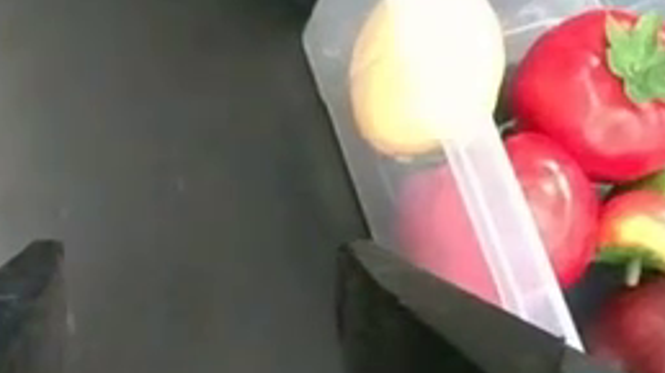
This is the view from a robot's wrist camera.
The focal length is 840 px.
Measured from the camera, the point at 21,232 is thirty-three centimetres away.
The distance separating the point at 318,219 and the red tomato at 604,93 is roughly twelve centimetres.
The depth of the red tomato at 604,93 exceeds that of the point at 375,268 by twenty-four centimetres.
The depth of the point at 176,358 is thirty-four centimetres.
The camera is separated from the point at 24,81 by thirty-four centimetres.
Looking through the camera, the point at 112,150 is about thirty-four centimetres away.
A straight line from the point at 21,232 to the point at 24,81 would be six centimetres long.
